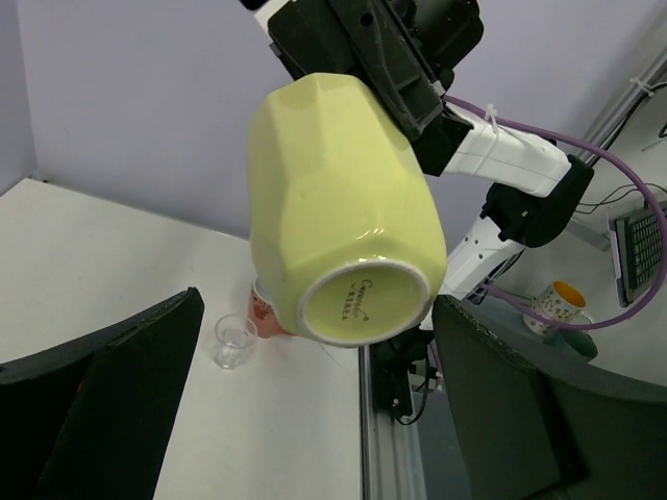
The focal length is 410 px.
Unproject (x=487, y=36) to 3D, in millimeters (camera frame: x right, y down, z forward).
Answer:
(257, -358, 669)

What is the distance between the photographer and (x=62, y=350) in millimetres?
90

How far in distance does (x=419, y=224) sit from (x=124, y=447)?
0.10 m

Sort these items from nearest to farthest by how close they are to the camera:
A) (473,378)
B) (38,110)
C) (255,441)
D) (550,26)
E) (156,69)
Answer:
1. (473,378)
2. (255,441)
3. (550,26)
4. (156,69)
5. (38,110)

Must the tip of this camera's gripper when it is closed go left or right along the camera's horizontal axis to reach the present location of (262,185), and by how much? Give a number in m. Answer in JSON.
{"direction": "left", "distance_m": 0.021}

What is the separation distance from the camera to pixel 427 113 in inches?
9.18

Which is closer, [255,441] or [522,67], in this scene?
[255,441]

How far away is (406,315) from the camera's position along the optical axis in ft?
0.48

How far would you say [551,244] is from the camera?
1.03 metres

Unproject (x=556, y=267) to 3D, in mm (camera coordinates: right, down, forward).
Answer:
(570, 37, 1031)

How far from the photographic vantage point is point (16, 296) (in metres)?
0.60

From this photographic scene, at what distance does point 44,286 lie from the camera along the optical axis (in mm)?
633

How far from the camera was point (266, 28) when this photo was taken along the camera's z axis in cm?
24.0

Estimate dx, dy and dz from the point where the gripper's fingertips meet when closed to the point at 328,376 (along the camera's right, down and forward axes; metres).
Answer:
(0.001, 0.193, 0.545)

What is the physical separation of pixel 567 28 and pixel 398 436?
717 mm

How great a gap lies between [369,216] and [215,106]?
707 mm

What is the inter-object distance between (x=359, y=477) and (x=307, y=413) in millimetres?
117

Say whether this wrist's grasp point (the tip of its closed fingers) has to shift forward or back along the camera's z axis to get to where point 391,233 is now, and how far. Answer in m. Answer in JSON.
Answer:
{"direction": "back", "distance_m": 0.024}

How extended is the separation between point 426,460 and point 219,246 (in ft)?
1.80

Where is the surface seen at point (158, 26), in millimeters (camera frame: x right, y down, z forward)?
(-285, -372, 664)

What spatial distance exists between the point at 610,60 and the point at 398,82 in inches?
26.49

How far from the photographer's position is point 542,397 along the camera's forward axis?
7.2 cm

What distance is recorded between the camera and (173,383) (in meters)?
0.12

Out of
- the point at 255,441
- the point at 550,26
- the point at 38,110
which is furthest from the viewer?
the point at 38,110

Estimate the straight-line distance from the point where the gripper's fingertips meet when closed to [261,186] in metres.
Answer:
0.05

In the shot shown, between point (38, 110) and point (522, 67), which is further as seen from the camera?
point (38, 110)

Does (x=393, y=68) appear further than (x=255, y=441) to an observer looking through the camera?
No
